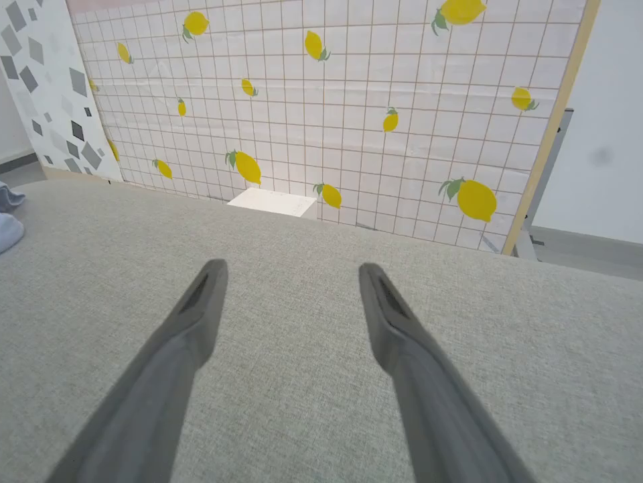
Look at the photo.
How far from the camera would you say the surface at (110,227) is in cm? Leave out the unit.
Answer:
32.9
The surface at (327,90) vs the surface at (433,381): how much deeper into the scene is the first in cm? Leave out the unit.
Answer:
67.6
Please tell me the depth of the surface at (167,166) as seen from the camera. I need it in cm. Leave out the unit.
Answer:
104.1
Which object, the surface at (303,75) or the surface at (59,132), has more distance to the camera?
Answer:
surface at (59,132)
